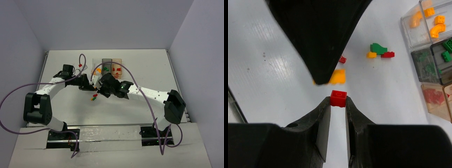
Prompt: How far back from the lens is the dark grey bin @ column 434, row 59? A rough figure will do.
Response: 10 inches

Prompt: Identify the one closer to the camera: the amber bin @ column 438, row 98 or the small red brick @ column 338, row 98.
Response: The small red brick

Prompt: How far is the dark grey bin @ column 434, row 59 from the small red brick @ column 338, row 98? A rough figure will do.
Response: 8 inches

Prompt: Estimate depth: the surface at column 420, row 99. A rough figure will do.
Response: 13 inches

